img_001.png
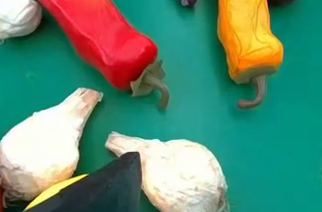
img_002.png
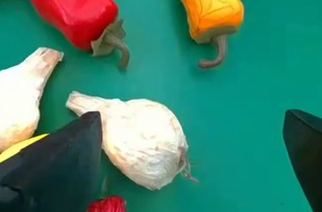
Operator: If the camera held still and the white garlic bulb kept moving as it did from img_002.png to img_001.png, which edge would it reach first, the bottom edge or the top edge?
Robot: the bottom edge
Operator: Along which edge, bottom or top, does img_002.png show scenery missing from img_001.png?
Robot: bottom
